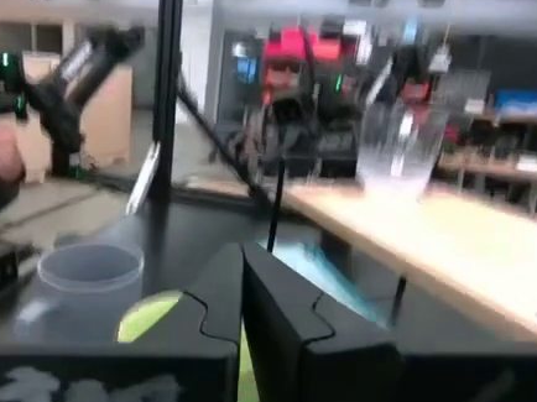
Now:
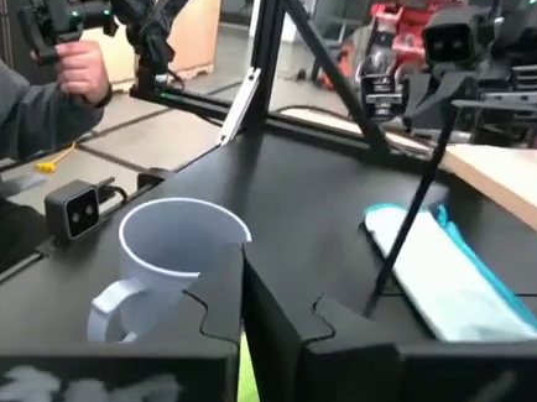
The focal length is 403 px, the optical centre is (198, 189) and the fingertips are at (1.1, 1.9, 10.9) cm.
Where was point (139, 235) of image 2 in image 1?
[63, 270]
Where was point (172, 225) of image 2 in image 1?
[92, 265]
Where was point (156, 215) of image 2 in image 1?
[73, 257]
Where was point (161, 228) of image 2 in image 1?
[78, 268]
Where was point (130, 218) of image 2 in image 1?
[50, 259]
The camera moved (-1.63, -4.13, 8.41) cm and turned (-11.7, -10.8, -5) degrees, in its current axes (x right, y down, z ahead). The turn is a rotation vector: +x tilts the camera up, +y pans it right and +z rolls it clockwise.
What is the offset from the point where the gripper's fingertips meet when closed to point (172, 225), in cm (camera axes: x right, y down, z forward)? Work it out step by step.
In image 1: (92, 265)
Lens distortion: small
Corrected for the turn = (92, 265) rotated by (11.7, 10.8, 5) degrees = (169, 175)
Parallax in y = 175 - 225 = -50 px
Pixels from centre = 175 - 189 = -14 px
Depth = (focal length * move down - pixels from centre * move ahead) / parallax = (403 * (-4.13) - (-14) * 8.41) / (-50) = (-1664.39 - (-117.74)) / (-50) = -1546.65 / (-50) = 30.9 cm
Right of the camera = (x - centre x) * depth / focal length = (172 - 198) * 30.9 / 403 = -2.0 cm
Down from the camera = (y - centre y) * depth / focal length = (225 - 189) * 30.9 / 403 = 2.8 cm
From the fingertips = (right, down, depth) - fingertips = (-2.0, 2.8, 30.9) - (1.1, 1.9, 10.9) = (-3.1, 0.9, 20.0) cm
Would the fingertips close on that exact spot? no
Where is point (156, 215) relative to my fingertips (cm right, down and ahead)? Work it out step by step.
In image 1: (73, 257)
Lens distortion: small
Corrected for the turn = (73, 257) rotated by (11.7, 10.8, 5) degrees = (152, 166)
Parallax in y = 166 - 215 = -49 px
Pixels from centre = 166 - 189 = -23 px
Depth = (focal length * move down - pixels from centre * move ahead) / parallax = (403 * (-4.13) - (-23) * 8.41) / (-49) = (-1664.39 - (-193.43)) / (-49) = -1470.96 / (-49) = 30.0 cm
Right of the camera = (x - centre x) * depth / focal length = (156 - 198) * 30.0 / 403 = -3.1 cm
Down from the camera = (y - centre y) * depth / focal length = (215 - 189) * 30.0 / 403 = 1.9 cm
From the fingertips = (right, down, depth) - fingertips = (-3.1, 1.9, 30.0) - (1.1, 1.9, 10.9) = (-4.2, 0.0, 19.1) cm
Would the fingertips close on that exact spot? no
